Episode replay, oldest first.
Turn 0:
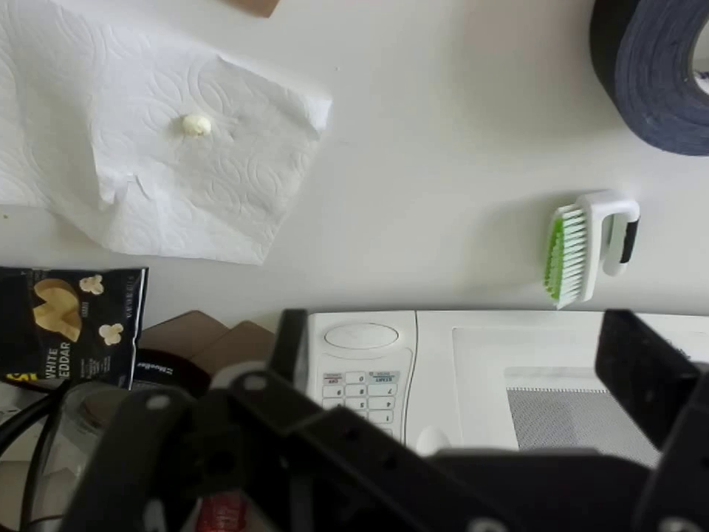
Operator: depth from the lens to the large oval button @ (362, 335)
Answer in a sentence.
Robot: From the viewpoint of this photo, the large oval button @ (362, 335) is 47.4 cm away.
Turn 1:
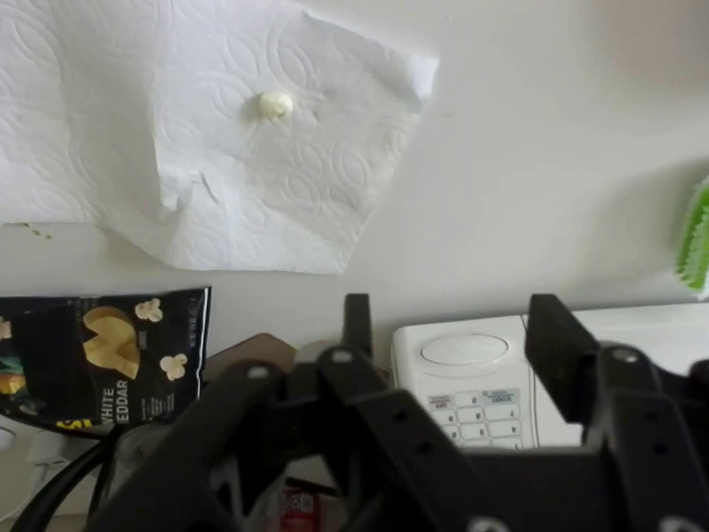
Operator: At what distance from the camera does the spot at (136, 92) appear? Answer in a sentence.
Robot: Seen from the camera, the spot at (136, 92) lies at a depth of 29.4 cm.
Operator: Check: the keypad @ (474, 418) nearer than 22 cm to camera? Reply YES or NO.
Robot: NO
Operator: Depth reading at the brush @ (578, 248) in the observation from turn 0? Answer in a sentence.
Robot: The photo places the brush @ (578, 248) in the observation from turn 0 at a depth of 41.6 cm.
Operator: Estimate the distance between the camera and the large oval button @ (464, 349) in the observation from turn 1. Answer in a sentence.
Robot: Relative to the camera, the large oval button @ (464, 349) in the observation from turn 1 sits at a depth of 40.5 cm.
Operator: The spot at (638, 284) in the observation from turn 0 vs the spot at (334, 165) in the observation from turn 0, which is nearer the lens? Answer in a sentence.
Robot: Between the spot at (638, 284) in the observation from turn 0 and the spot at (334, 165) in the observation from turn 0, the one closer to the camera is the spot at (334, 165) in the observation from turn 0.
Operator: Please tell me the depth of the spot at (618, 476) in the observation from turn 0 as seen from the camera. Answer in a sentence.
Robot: The z-distance from the camera to the spot at (618, 476) in the observation from turn 0 is 9.0 cm.
